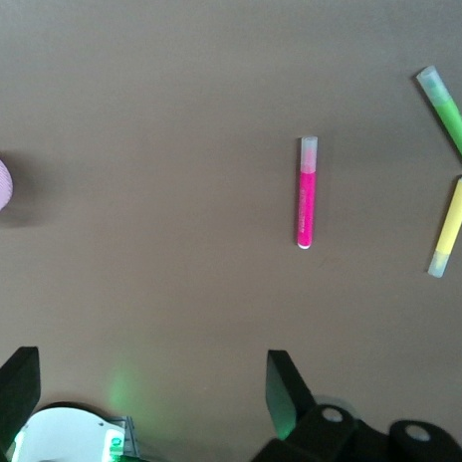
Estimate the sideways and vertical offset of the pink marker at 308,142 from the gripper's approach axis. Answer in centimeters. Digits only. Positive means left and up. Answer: [-14.1, 12.7]
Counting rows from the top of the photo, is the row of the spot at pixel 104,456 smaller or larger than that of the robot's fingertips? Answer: larger
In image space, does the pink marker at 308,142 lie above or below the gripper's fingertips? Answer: above
